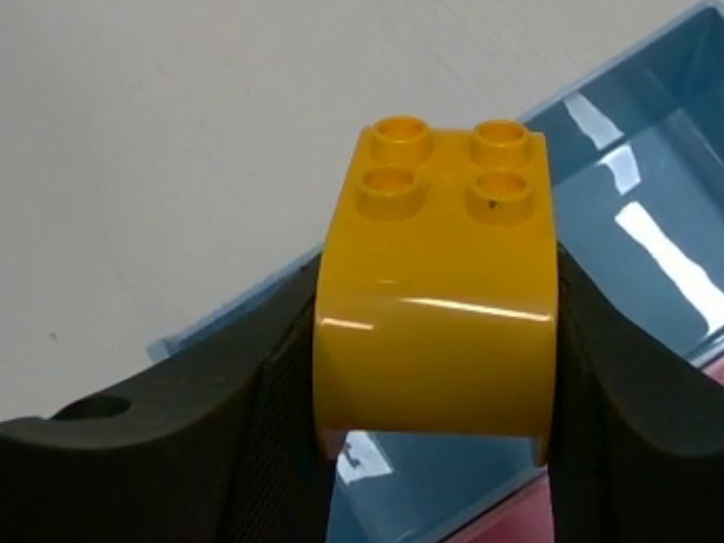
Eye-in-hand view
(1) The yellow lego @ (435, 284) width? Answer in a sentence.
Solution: In reality, the yellow lego @ (435, 284) is 1.3 in wide.
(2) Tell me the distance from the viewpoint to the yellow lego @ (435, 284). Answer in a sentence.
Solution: Measured from the camera, the yellow lego @ (435, 284) is 4.3 in away.
